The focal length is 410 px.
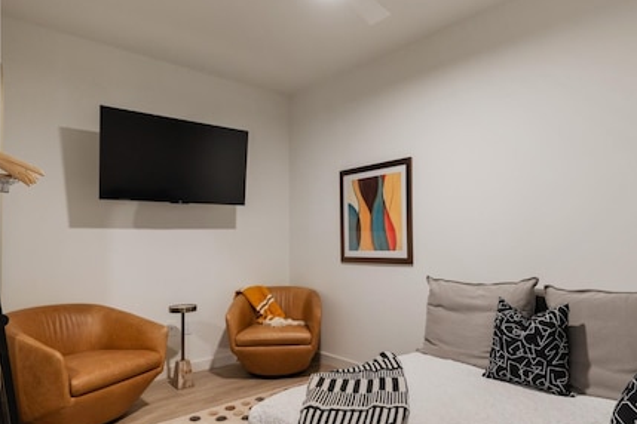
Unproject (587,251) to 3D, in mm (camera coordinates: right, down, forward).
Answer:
(1565, 228, 2263)

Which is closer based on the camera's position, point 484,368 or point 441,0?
point 484,368

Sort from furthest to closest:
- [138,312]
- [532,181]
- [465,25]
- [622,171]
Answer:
[138,312], [465,25], [532,181], [622,171]

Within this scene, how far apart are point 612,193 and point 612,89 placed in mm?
583

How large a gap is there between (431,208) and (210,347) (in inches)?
97.8

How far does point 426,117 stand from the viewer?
127 inches

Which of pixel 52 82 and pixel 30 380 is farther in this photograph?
pixel 52 82

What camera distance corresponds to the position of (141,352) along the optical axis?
3068 mm

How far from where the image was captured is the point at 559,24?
8.18ft

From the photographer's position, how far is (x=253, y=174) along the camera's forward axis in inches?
174

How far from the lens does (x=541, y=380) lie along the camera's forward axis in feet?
6.06

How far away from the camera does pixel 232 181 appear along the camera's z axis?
4.03 meters

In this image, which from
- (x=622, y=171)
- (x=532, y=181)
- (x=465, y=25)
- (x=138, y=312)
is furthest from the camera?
(x=138, y=312)

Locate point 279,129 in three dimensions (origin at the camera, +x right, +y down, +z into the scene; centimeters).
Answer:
(-40, -89, 467)

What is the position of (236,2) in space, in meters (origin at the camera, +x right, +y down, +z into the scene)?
(-0.53, -1.40, 2.94)

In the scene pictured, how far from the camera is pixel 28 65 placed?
3.36 meters

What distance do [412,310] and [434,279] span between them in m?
0.60

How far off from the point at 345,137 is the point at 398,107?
667 millimetres

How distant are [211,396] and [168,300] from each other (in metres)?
1.01

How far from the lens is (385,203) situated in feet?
11.4

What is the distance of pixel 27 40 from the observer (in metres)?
3.36

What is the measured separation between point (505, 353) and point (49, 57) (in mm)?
3800
